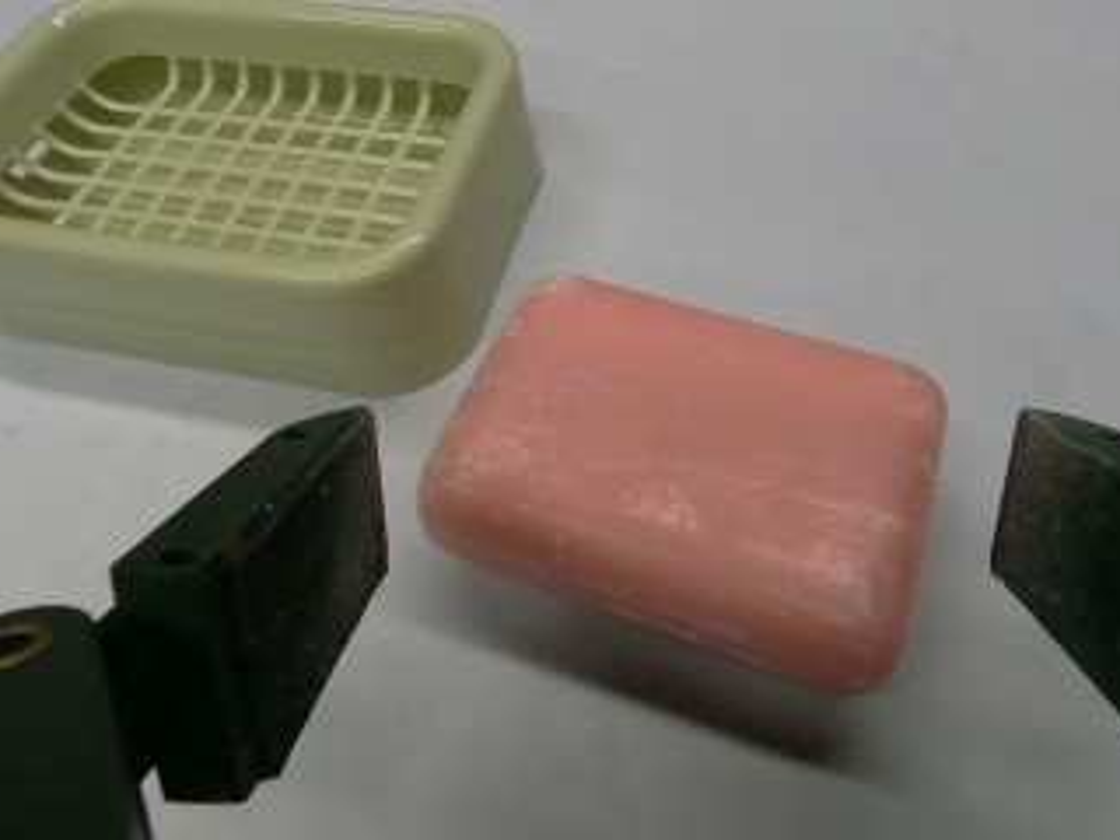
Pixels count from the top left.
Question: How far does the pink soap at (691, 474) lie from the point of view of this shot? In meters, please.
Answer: Seen from the camera, the pink soap at (691, 474) lies at a depth of 0.115 m.

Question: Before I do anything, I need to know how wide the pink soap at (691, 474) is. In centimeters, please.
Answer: Edge to edge, the pink soap at (691, 474) spans 7.4 cm.

